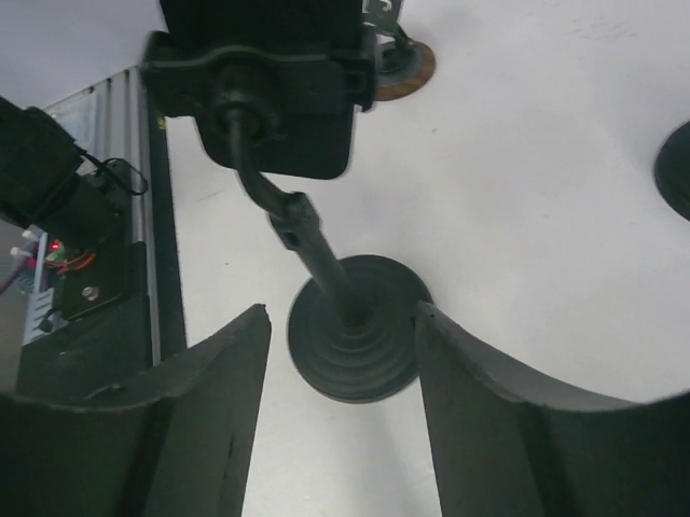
Q: Depth to the point at (294, 59), please. Round it.
A: 6 inches
Q: Depth to the point at (619, 198), please. Round it.
A: 12 inches
Q: Depth to the point at (156, 336), please. Round it.
A: 14 inches
Q: Depth to the point at (382, 149), please. Round it.
A: 16 inches
Q: Depth to the point at (459, 26), please. Round it.
A: 18 inches
Q: Depth to the point at (105, 184), please. Round it.
A: 18 inches
